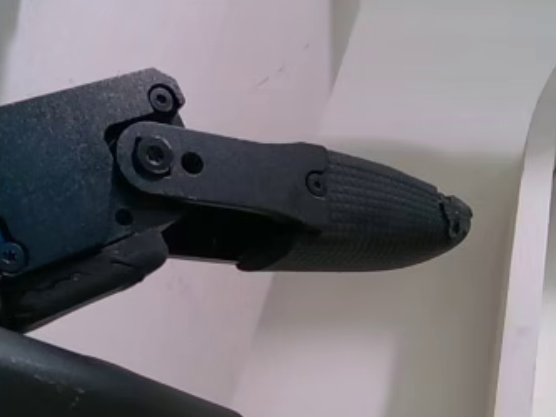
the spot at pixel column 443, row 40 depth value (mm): 1371
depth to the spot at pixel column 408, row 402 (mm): 984
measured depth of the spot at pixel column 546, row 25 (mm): 1329
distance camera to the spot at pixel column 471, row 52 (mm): 1335
